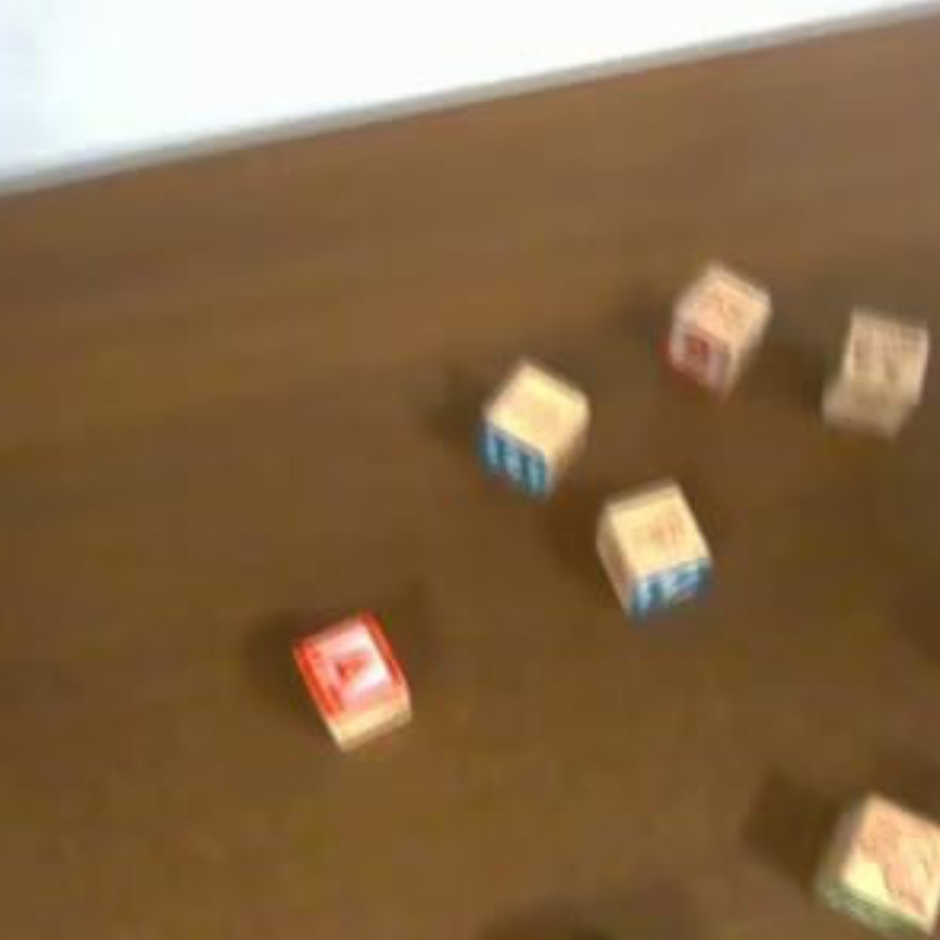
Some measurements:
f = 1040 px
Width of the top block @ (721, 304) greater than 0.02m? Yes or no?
yes
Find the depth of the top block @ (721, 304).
0.417m
